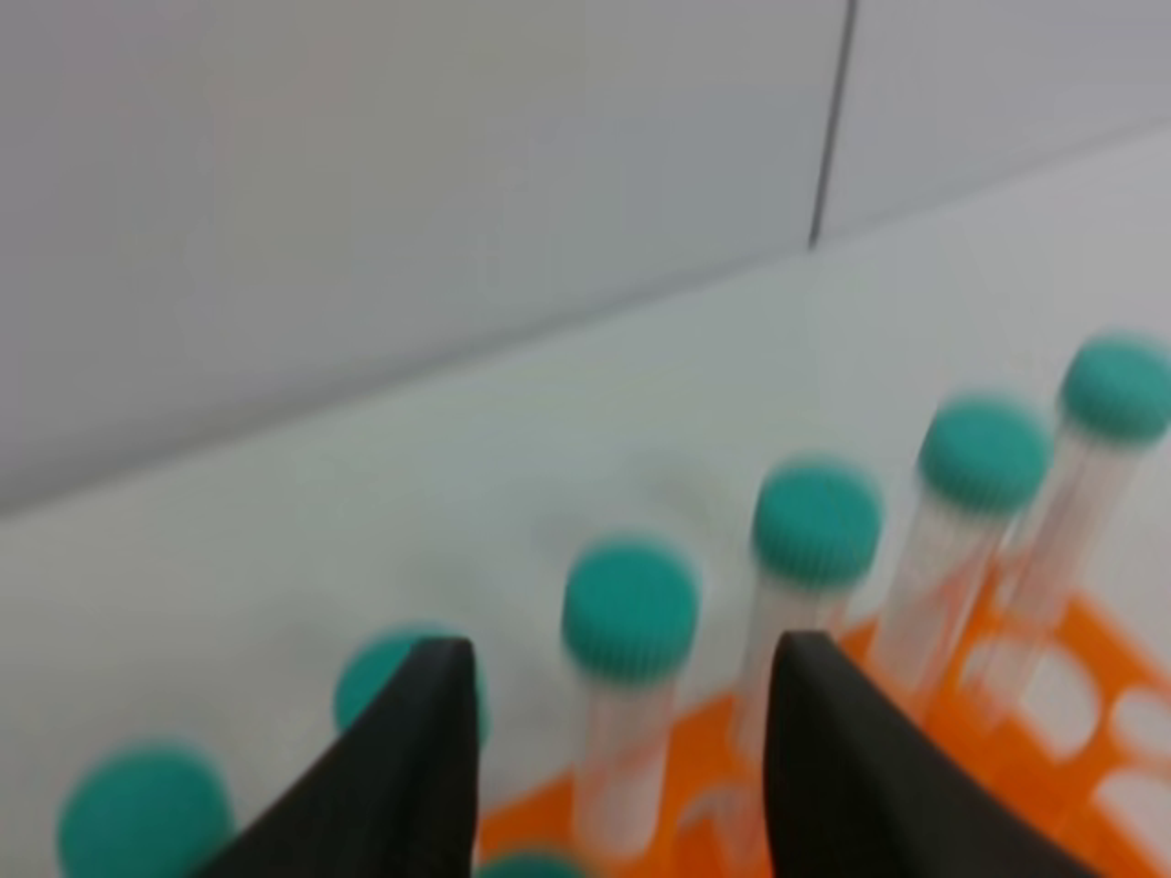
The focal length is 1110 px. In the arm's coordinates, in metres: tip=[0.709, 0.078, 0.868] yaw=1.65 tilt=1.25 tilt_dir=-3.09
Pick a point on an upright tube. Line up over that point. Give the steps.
Upright tube: pixel (632, 631)
Spot straight below the gripper: below the image
Offset right in the image: about 0.004 m
Offset up in the image: about 0.029 m
Image right, in the arm's axes = (cos(yaw), sin(yaw)) = (cos(1.65), sin(1.65)) = (-0.079, 0.997)
Image up, in the arm's axes = (-sin(yaw), cos(yaw)) = (-0.997, -0.079)
Move = offset right * image right + offset up * image up = 0.004 * (-0.079, 0.997) + 0.029 * (-0.997, -0.079) = (-0.029, 0.002) m
Goal = tip + move = (0.709, 0.078) + (-0.029, 0.002) = (0.680, 0.080) m
Length of the move = sqrt((-0.029)^2 + 0.002^2) = 0.029 m
Lined up already (within 0.02 m)? 0.029 >= 0.02, so no
